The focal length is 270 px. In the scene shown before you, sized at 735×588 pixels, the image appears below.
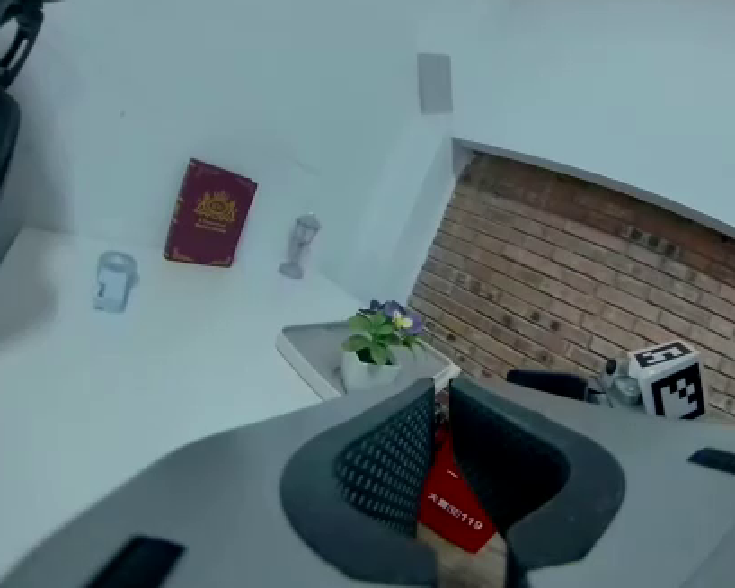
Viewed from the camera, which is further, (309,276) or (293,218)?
(309,276)

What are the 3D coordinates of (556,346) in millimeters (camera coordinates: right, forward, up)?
(634, 793, -204)

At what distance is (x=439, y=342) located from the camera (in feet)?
3.528

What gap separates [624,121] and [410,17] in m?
0.805

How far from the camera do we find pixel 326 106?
0.677 m

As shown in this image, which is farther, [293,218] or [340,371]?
[293,218]

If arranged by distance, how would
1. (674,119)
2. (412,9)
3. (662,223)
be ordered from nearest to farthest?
(674,119) < (662,223) < (412,9)

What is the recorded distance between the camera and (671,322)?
541 mm

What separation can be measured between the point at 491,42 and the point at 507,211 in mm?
773

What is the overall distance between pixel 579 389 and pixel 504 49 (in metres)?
1.204

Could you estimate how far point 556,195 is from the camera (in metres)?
0.773

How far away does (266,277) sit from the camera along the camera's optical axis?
0.738m

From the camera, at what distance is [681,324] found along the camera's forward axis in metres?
0.516

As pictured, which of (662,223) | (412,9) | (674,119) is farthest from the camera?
(412,9)

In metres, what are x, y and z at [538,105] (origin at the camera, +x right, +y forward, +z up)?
(0.556, 0.656, 0.639)

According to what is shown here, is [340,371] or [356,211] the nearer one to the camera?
[340,371]

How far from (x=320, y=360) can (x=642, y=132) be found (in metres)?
1.058

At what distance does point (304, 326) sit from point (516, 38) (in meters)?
1.259

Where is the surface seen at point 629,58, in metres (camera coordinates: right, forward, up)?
(0.844, 0.419, 0.784)

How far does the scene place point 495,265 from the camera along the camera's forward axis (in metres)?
0.928

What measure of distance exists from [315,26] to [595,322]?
123.5cm

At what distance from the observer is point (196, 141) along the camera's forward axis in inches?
20.99

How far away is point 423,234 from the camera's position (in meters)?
1.045
